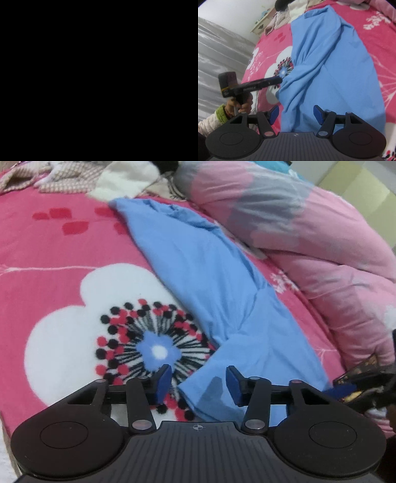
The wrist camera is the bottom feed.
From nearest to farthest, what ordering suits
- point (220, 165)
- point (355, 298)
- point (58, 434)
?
1. point (58, 434)
2. point (355, 298)
3. point (220, 165)

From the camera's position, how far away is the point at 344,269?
0.36 meters

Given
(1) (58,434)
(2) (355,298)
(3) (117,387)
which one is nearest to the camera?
(1) (58,434)

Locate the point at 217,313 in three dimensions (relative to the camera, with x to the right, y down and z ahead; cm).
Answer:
(2.3, -1.0, 23.1)

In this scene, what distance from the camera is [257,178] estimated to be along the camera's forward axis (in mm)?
361

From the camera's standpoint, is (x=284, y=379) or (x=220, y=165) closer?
(x=284, y=379)

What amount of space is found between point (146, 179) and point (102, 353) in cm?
47.5

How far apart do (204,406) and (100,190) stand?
47.8 centimetres

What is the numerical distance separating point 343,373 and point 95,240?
0.58 meters

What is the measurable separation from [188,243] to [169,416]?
263 mm

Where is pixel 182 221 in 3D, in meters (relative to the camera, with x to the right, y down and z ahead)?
(-0.030, -0.193, 0.333)

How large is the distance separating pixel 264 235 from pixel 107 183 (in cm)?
40.9

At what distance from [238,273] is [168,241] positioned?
133mm

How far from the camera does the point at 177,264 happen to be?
25.9 centimetres

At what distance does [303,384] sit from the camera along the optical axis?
88 mm

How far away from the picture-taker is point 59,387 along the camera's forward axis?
115mm

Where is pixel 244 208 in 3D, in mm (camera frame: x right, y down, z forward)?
(115, -280, 404)

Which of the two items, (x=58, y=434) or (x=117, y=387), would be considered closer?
(x=58, y=434)

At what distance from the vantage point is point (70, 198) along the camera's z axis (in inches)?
10.53

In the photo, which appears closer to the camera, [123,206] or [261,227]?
[123,206]

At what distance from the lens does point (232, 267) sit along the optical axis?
1.081 feet

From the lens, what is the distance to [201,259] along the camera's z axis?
294 millimetres

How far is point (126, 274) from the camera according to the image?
0.730ft
